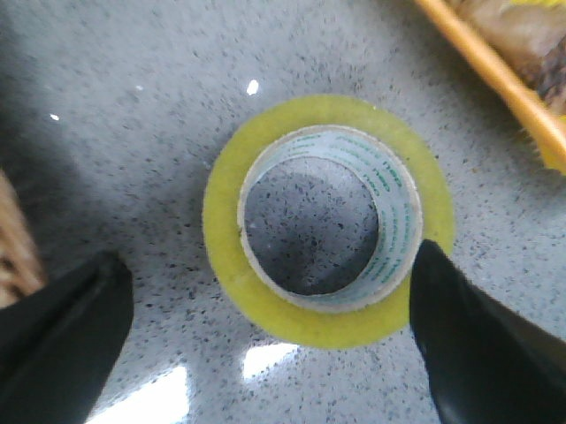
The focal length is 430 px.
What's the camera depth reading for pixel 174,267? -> It's 22.1 cm away.
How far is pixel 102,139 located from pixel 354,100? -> Around 13.1 cm.
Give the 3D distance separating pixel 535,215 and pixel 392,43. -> About 12.9 cm.
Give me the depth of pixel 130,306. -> The depth is 10.2 cm.
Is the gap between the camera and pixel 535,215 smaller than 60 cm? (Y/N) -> Y
